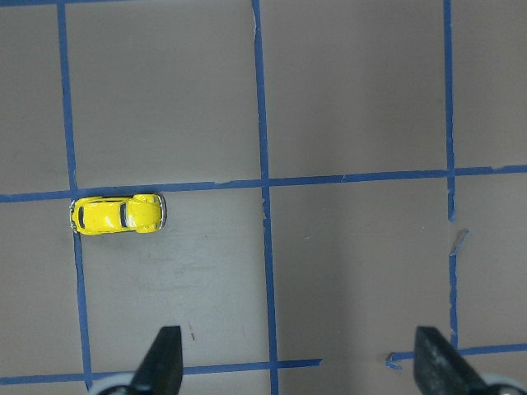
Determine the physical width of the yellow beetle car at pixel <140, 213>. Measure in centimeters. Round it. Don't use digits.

four centimetres

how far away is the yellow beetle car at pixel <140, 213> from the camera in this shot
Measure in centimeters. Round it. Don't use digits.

forty-six centimetres

